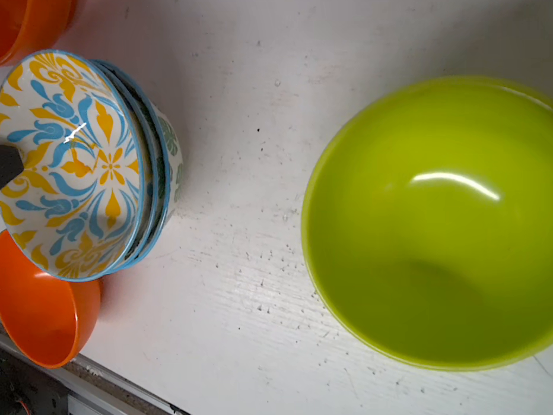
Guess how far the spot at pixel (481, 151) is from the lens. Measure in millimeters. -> ~196 millimeters
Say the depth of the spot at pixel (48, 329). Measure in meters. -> ~0.317 meters
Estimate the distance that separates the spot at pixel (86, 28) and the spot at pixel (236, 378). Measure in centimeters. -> ~26.8 centimeters
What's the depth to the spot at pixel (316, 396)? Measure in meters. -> ~0.265 meters
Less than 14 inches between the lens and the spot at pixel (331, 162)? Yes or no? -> yes
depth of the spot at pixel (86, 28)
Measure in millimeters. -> ~296 millimeters
